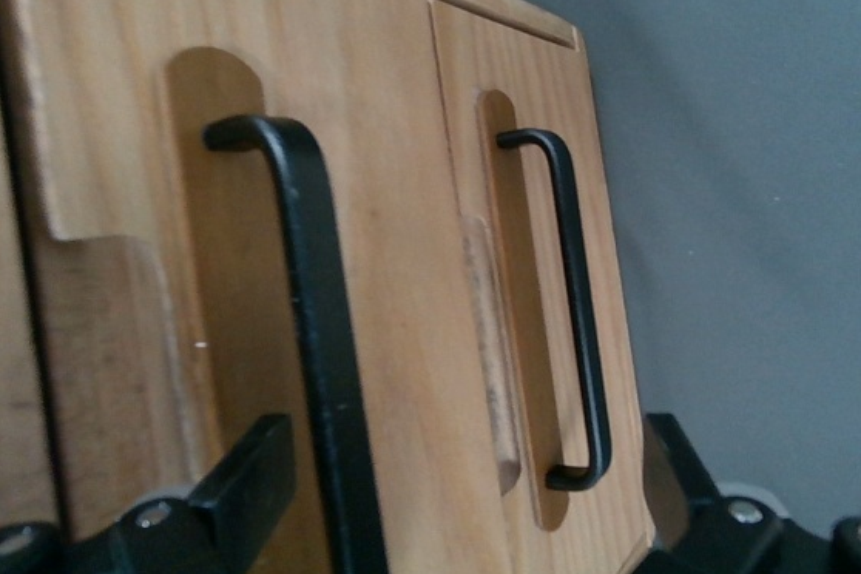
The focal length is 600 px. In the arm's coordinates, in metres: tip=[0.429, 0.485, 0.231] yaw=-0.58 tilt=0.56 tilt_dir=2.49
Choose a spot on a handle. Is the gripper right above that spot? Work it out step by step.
Handle: pixel (562, 477)
Spot straight below the gripper: (697, 272)
Gap right in the picture ≈ -0.028 m
Gap up in the picture ≈ -0.077 m
Picture right, in the arm's axes = (cos(yaw), sin(yaw)) = (cos(-0.58), sin(-0.58)) = (0.836, -0.548)
Picture up, in the arm's axes = (-sin(yaw), cos(yaw)) = (0.548, 0.836)
Move = gap right * picture right + gap up * picture up = -0.028 * (0.836, -0.548) + (-0.077) * (0.548, 0.836) = (-0.066, -0.049) m
Target = tip + move = (0.429, 0.485) + (-0.066, -0.049) = (0.363, 0.436) m
Distance to move = sqrt((-0.066)^2 + (-0.049)^2) = 0.082 m
Lined up (within 0.02 m)? 0.082 >= 0.02, so no
